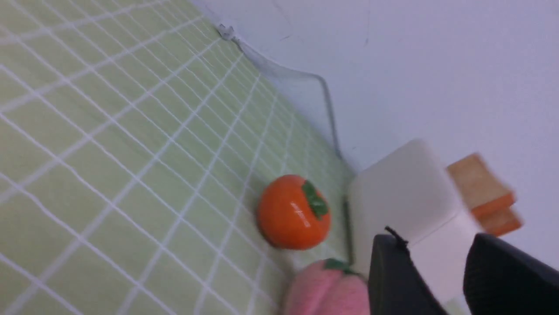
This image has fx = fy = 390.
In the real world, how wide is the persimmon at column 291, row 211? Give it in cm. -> 7.1
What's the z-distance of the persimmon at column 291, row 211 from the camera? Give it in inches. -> 14.8
